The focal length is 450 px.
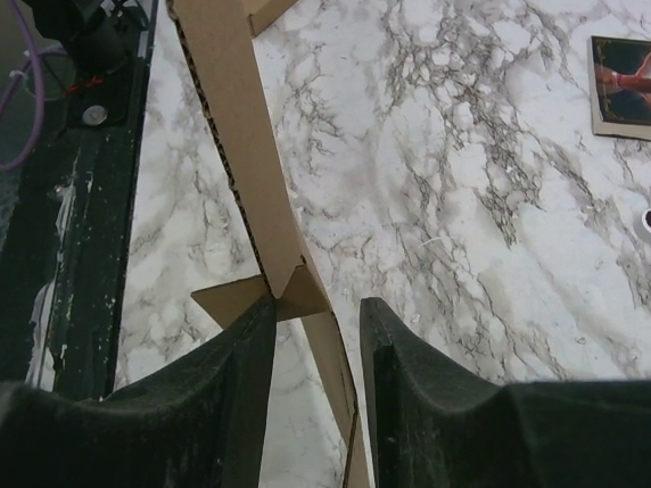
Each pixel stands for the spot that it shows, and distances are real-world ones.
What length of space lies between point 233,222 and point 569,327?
334mm

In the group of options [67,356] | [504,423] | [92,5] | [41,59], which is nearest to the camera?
[504,423]

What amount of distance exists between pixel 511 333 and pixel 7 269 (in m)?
0.49

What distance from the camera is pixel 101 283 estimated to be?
1.461 feet

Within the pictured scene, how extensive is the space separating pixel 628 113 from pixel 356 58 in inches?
12.17

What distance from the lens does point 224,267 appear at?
0.44 meters

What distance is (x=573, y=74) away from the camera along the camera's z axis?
1.687 feet

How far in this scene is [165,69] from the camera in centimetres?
56.5

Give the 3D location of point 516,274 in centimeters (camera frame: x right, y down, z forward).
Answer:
(17.9, 2.9, 41.5)

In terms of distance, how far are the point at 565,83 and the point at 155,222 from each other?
48.4 centimetres

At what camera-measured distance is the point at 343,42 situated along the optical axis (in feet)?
1.84

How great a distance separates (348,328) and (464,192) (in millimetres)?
185

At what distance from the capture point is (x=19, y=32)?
2.000 ft

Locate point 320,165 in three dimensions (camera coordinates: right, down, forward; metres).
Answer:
(-0.005, -0.084, 0.484)

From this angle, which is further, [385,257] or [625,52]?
[625,52]

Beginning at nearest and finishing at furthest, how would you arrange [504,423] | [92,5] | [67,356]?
[504,423]
[67,356]
[92,5]

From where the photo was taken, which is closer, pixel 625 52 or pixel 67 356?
pixel 67 356

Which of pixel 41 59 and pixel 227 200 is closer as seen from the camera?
pixel 227 200

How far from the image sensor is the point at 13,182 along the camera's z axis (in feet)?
1.65

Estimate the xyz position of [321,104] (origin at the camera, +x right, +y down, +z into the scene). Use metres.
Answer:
(-0.004, -0.162, 0.521)

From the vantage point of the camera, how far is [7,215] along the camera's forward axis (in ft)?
1.59

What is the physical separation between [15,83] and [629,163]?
724 millimetres

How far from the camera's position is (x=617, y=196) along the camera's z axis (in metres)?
0.44
